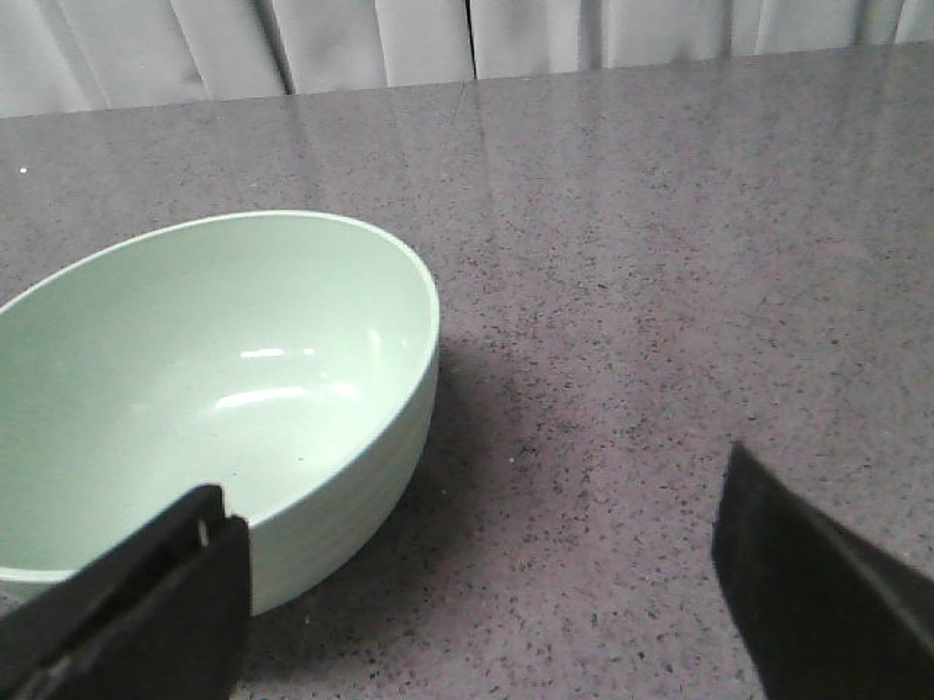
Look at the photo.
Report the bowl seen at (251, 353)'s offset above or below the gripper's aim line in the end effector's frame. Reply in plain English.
The gripper's vertical error to the bowl seen at (251, 353), expressed in its own frame, is 6.9 cm down.
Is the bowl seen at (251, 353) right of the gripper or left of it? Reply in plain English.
To reach the bowl seen at (251, 353), the hand has to go left.
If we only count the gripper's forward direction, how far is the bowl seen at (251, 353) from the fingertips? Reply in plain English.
The bowl seen at (251, 353) lies ahead of the gripper tips, along the gripper axis, by 24.6 cm.
